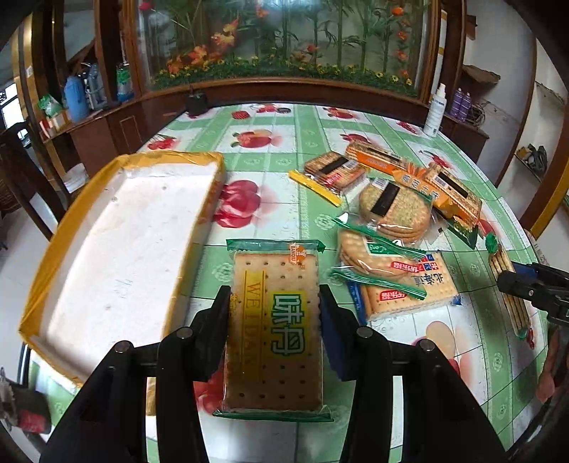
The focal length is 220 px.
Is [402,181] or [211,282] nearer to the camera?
[211,282]

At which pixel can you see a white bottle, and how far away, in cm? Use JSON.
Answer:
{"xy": [436, 110], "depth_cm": 41.4}

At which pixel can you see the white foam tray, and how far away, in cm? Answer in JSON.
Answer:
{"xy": [125, 242], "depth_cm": 21.3}

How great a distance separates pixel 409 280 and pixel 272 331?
13.9 centimetres

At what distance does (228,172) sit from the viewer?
0.303 m

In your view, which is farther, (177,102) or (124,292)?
(177,102)

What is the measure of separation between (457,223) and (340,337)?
285 millimetres

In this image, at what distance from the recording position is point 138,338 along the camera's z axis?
14.5 cm

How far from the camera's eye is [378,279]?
6.18 inches

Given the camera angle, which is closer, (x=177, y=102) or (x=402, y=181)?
(x=402, y=181)

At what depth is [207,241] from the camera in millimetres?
219

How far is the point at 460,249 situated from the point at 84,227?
49.6 centimetres

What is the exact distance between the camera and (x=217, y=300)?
10.1 centimetres

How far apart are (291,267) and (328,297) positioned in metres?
0.026

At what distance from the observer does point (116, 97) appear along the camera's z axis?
93.6 centimetres

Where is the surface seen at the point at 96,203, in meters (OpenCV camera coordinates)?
(-0.246, -0.042, 0.230)

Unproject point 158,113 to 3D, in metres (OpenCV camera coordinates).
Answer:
(-0.712, -0.741, 1.067)

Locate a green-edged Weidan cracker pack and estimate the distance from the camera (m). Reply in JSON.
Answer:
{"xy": [276, 321], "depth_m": 0.099}

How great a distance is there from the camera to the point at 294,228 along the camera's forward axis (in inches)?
9.14

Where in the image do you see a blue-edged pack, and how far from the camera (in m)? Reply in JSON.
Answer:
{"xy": [439, 291], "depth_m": 0.155}

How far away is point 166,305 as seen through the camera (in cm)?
16.8
